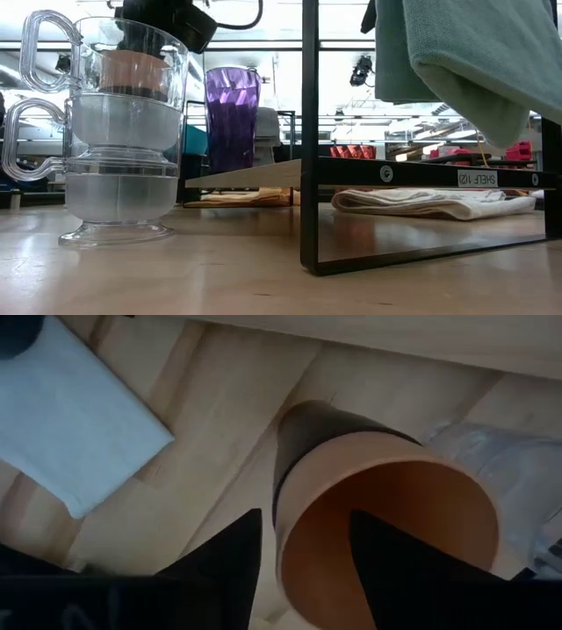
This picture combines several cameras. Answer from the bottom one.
- Which way is the orange cup at x=404, y=501 from the fingertips, left or right, and how far? A rough figure will do.
- Looks like 5 centimeters to the right.
- Tell me the along-axis distance from the gripper's tips to the orange cup at x=404, y=501. A rough figure will do.
- Around 3 centimeters to go.
